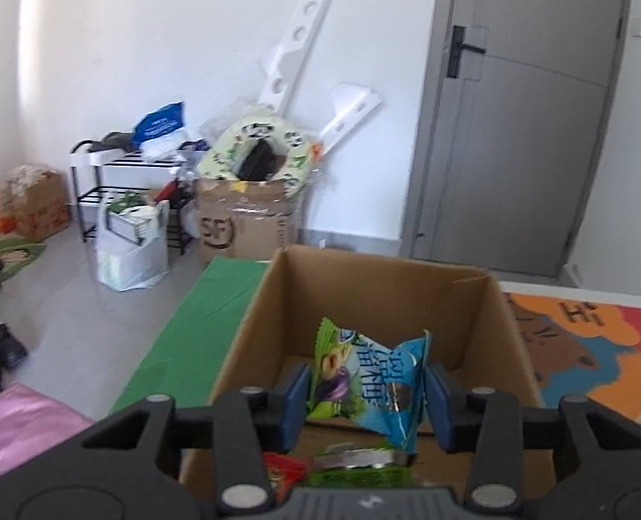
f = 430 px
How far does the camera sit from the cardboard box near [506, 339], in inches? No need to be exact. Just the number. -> 9
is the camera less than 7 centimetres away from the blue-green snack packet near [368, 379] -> no
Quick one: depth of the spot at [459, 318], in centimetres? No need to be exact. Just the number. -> 30
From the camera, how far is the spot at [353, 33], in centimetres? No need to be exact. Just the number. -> 156
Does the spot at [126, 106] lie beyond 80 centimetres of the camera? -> yes
